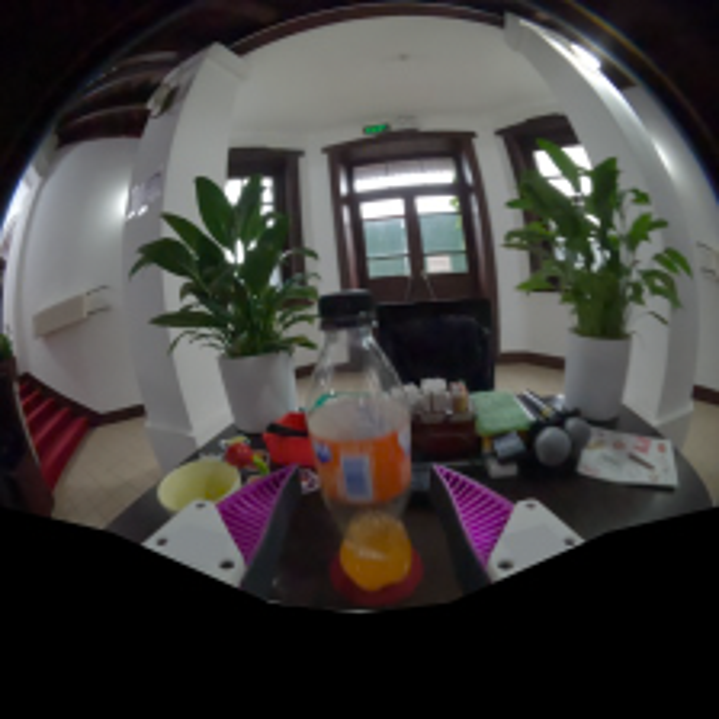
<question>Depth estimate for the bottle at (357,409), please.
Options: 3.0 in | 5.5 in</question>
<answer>5.5 in</answer>
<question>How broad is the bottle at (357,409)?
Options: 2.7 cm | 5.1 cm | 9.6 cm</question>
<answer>5.1 cm</answer>
